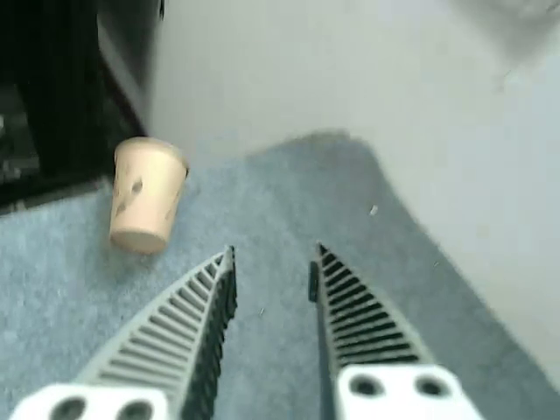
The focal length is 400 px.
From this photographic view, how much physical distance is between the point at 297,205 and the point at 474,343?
0.251 metres

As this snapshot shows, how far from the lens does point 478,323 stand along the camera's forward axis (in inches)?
18.10

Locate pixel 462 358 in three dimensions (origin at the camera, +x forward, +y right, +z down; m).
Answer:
(0.436, 0.208, 0.166)

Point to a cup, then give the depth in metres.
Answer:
(143, 196), 0.352 metres

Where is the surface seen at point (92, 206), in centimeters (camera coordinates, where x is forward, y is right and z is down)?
(39.6, -17.8, 0.0)

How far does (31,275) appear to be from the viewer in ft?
1.115

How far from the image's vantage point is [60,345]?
322mm

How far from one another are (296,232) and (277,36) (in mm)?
335

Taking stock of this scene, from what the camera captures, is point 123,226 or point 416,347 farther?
point 123,226

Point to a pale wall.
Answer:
(350,79)

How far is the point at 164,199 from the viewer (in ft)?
1.187

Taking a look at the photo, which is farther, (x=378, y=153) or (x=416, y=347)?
(x=378, y=153)

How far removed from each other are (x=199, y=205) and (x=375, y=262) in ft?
0.678

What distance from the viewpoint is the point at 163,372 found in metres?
0.083

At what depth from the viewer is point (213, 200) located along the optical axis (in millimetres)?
438

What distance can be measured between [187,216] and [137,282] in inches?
3.42

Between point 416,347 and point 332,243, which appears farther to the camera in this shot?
point 332,243

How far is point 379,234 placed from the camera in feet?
1.541

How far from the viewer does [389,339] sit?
0.090m
